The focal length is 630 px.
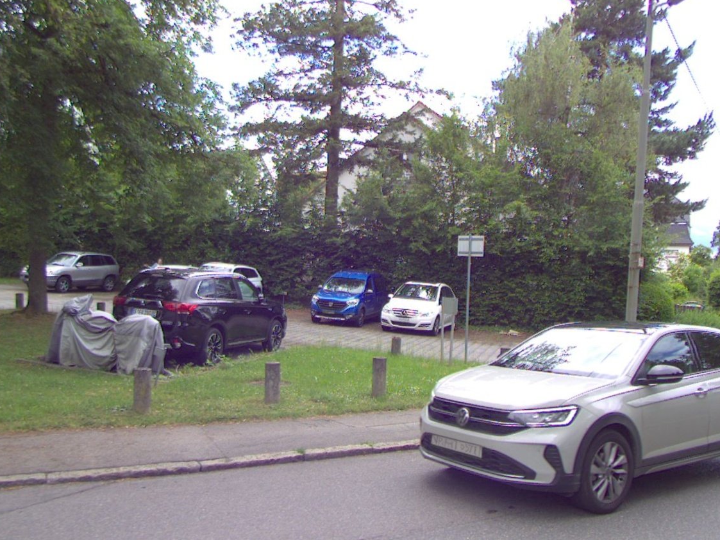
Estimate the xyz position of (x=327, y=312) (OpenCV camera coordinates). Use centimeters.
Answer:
(-106, 134, 2044)

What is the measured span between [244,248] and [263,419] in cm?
1953

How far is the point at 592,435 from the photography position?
5.09 m

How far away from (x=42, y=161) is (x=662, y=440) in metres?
12.3

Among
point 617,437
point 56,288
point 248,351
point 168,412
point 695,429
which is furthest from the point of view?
point 56,288

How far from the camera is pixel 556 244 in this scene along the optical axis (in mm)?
22154

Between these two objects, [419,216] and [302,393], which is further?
[419,216]

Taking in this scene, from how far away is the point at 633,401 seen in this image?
533cm

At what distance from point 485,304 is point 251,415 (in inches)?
680

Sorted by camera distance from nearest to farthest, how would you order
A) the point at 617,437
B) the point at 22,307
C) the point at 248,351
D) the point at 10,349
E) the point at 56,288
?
the point at 617,437
the point at 10,349
the point at 248,351
the point at 22,307
the point at 56,288

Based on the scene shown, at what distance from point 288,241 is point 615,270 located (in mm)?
12328

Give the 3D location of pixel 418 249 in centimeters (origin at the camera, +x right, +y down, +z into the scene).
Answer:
(218, -72, 2393)

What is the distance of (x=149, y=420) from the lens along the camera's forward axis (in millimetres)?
7084

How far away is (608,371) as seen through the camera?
5760 millimetres

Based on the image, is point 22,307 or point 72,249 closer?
point 22,307

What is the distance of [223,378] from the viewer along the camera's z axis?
967 cm

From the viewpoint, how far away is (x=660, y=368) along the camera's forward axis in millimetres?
5769

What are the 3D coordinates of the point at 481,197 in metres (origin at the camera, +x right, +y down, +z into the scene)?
(4.17, -2.39, 22.36)

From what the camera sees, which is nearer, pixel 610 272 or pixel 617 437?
pixel 617 437

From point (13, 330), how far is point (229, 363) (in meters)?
5.18

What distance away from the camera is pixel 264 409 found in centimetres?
778

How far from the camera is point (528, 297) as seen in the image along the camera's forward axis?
2295 centimetres

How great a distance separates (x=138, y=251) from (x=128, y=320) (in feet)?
70.5
